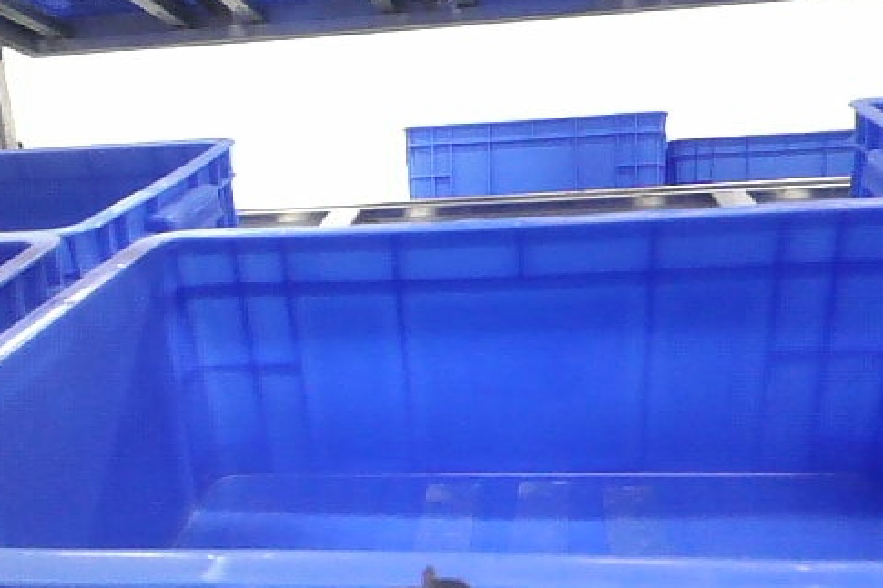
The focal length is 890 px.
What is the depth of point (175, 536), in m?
0.518
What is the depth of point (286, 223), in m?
1.184
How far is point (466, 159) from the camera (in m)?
1.508
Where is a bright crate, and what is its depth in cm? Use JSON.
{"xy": [599, 150], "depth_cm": 147.2}
